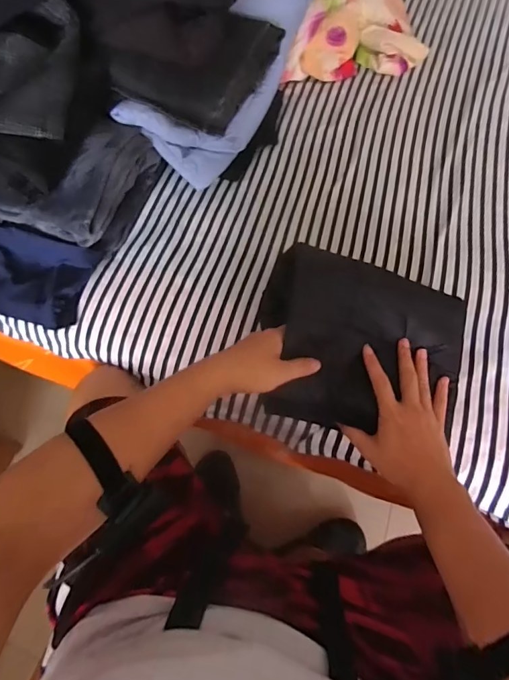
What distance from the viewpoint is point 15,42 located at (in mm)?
484

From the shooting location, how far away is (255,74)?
66.9 centimetres

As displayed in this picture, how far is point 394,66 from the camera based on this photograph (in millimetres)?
814

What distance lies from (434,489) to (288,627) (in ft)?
0.64

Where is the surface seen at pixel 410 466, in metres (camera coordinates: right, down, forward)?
(0.169, 0.130, 0.491)

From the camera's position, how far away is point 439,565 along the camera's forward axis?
442 millimetres

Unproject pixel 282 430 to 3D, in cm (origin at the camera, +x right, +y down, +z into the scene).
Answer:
(4.0, 12.5, 64.7)

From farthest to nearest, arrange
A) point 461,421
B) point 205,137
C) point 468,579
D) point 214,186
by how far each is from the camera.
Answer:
point 214,186 → point 205,137 → point 461,421 → point 468,579

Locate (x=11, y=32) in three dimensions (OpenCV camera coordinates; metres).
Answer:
(-0.326, -0.411, 0.477)

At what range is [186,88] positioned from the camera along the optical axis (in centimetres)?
59.3

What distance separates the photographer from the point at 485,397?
2.057 feet

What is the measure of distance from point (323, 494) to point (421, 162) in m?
0.73

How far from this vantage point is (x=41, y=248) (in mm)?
660

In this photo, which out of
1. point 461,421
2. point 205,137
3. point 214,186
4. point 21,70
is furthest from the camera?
point 214,186

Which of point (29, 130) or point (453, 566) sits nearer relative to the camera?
point (453, 566)

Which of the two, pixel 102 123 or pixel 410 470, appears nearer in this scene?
pixel 410 470

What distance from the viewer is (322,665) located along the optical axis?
0.41 metres

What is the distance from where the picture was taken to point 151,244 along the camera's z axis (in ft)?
2.29

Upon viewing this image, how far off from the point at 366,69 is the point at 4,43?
71.1 cm

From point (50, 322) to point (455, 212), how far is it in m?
0.71

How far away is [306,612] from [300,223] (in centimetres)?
54.6

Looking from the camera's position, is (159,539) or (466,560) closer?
(466,560)
